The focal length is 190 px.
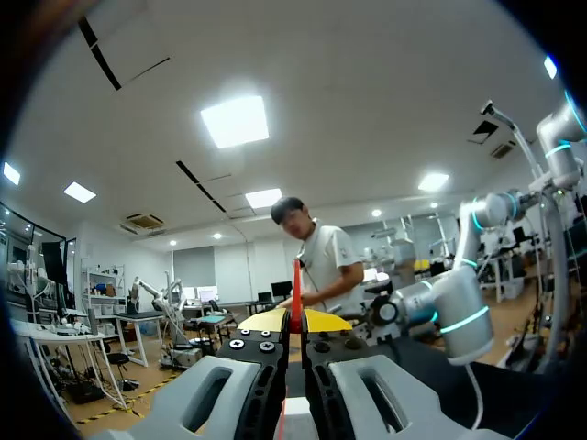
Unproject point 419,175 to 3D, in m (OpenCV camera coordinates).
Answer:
(2.475, -1.039, 3.300)

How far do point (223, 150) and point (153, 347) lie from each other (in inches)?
144.99

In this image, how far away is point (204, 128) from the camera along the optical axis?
1.640m

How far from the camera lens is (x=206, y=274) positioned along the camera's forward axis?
524.9 centimetres

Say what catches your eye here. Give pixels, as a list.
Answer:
- upright red tape strip (297, 290)

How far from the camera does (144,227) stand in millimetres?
3385

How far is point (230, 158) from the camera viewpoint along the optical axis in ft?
7.225

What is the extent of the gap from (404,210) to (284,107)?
4.518 meters

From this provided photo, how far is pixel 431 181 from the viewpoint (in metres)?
3.552

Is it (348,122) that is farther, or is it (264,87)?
(348,122)

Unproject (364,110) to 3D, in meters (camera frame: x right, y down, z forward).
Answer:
(0.724, -1.262, 1.750)

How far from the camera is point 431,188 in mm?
3903

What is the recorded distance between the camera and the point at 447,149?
242.4 centimetres

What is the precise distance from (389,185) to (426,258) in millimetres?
2817

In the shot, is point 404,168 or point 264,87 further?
point 404,168

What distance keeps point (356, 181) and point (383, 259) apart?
1.611 m

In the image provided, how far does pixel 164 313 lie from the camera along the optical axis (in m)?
2.027

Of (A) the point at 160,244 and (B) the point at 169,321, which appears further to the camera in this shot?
(A) the point at 160,244
